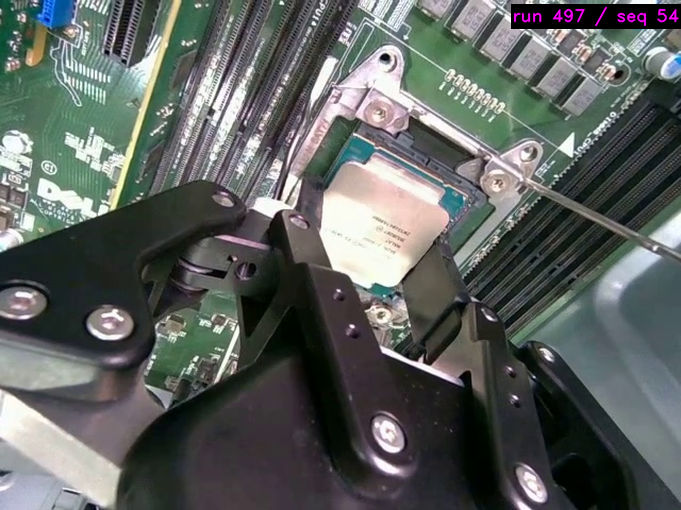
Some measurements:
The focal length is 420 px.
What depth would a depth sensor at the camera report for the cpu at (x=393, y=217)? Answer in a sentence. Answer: Seen from the camera, the cpu at (x=393, y=217) lies at a depth of 6 inches.
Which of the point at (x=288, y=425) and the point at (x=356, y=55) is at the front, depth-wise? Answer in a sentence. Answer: The point at (x=288, y=425) and the point at (x=356, y=55) differ in depth, and the closer of them is the point at (x=288, y=425).
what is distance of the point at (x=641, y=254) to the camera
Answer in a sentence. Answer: Relative to the camera, the point at (x=641, y=254) sits at a depth of 6 inches.
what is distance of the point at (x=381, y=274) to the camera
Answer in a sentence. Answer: The point at (x=381, y=274) lies at roughly 6 inches from the camera.
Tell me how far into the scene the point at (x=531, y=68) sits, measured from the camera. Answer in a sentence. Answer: The distance between the lens and the point at (x=531, y=68) is 5 inches.
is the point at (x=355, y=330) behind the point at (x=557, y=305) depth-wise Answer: no
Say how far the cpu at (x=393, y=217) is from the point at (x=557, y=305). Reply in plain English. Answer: Straight-line distance, the cpu at (x=393, y=217) to the point at (x=557, y=305): 3 inches.
